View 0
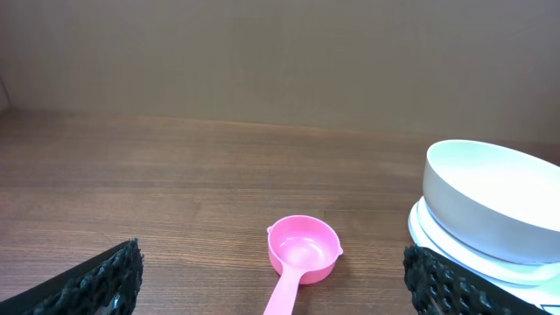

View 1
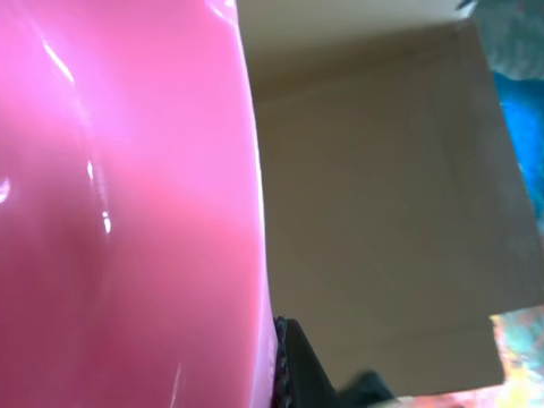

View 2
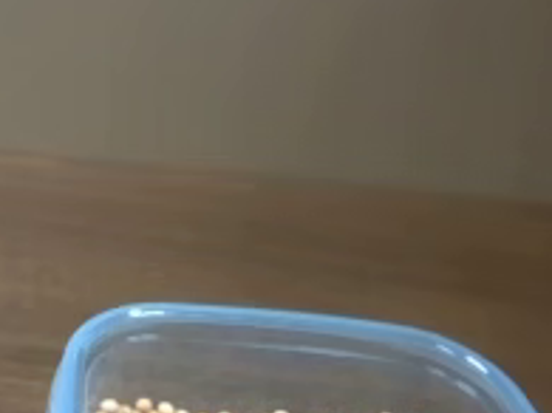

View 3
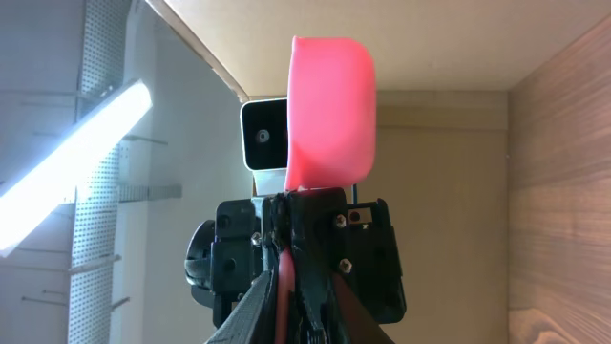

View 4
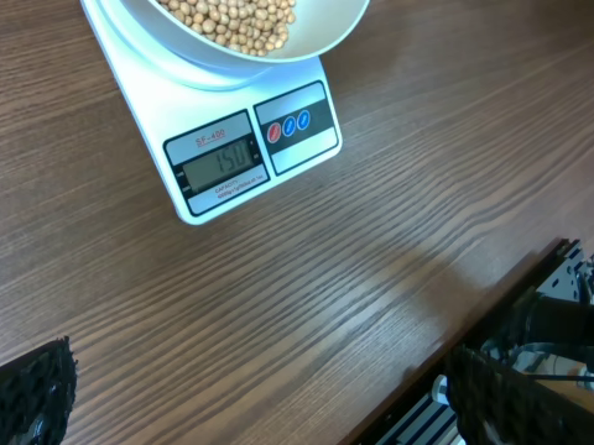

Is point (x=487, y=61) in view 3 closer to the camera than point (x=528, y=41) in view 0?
No
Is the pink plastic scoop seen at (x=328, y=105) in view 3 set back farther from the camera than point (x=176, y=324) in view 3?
No
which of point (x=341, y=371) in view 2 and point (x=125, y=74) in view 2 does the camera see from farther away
Point (x=125, y=74) in view 2
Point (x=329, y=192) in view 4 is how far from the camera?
35.0 centimetres
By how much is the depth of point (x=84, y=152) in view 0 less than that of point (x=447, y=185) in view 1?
36.8 centimetres
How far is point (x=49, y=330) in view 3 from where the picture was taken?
171.4 centimetres
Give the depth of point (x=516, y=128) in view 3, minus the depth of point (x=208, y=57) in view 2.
20.3 centimetres
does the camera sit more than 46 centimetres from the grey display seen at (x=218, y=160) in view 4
No
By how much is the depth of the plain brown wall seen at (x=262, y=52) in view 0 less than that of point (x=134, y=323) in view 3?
162.3 centimetres
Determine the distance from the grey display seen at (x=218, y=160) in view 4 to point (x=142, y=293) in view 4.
10.5 centimetres
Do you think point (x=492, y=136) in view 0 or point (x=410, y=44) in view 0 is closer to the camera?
Point (x=410, y=44) in view 0
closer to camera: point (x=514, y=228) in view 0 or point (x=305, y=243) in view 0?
Point (x=514, y=228) in view 0
